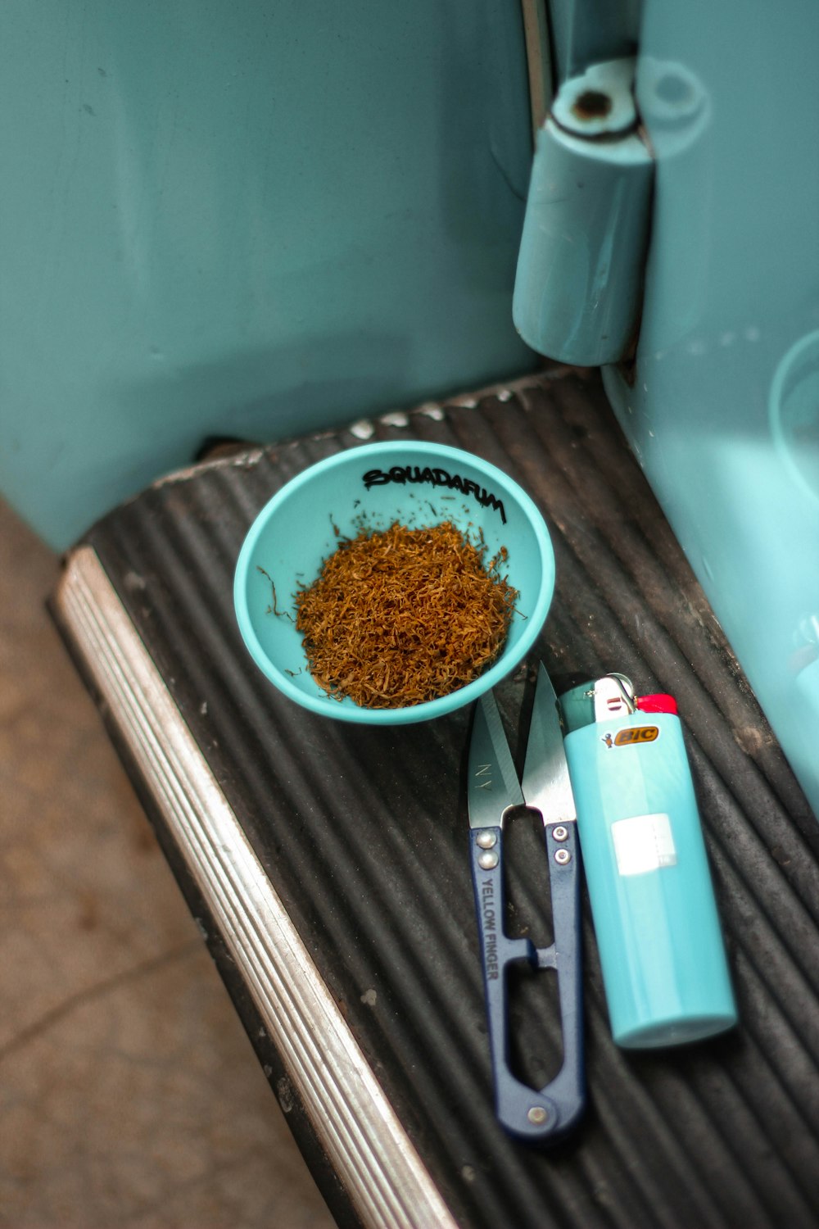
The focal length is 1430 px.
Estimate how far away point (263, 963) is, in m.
0.317
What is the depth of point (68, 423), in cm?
36.0
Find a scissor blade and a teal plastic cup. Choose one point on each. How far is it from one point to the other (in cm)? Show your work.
Scissor blade: pixel (546, 759), depth ≈ 31.1 cm
Teal plastic cup: pixel (381, 506), depth ≈ 33.6 cm
Gap across the image ≈ 6.7 cm
Depth gap = 33.6 − 31.1 = 2.5 cm
Total distance = √(gap across the image² + depth gap²) = √(6.7² + 2.5²) = 7.2 cm
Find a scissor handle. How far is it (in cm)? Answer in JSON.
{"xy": [558, 956], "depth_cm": 29.6}
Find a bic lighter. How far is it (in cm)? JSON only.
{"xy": [644, 867], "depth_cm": 28.7}
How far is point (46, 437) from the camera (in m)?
0.362
